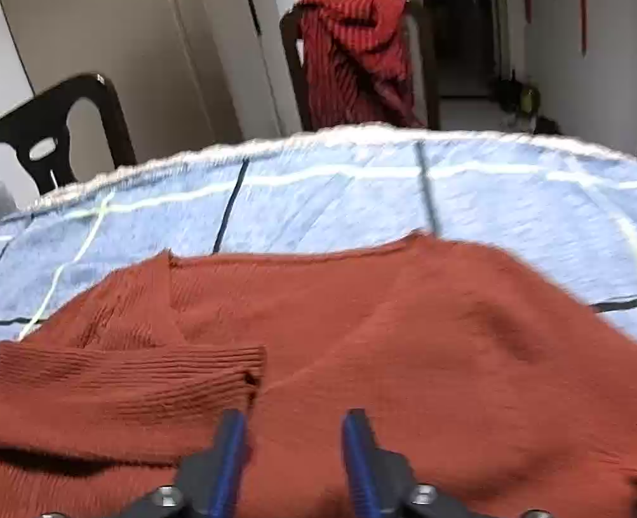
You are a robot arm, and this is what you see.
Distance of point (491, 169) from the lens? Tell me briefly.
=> Point (491, 169) sits about 31.0 centimeters away.
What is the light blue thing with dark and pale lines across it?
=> A tablecloth
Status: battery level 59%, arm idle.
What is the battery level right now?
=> The battery level is 59%.
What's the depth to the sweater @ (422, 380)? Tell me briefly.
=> I'd say 16.8 centimeters.
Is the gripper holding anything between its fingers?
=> No, the gripper's fingers are open with nothing gripped between them.
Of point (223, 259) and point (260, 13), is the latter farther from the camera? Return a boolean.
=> true
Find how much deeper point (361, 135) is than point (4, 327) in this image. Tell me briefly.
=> Point (361, 135) is farther by 16.6 centimeters.
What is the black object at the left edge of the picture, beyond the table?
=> A chair
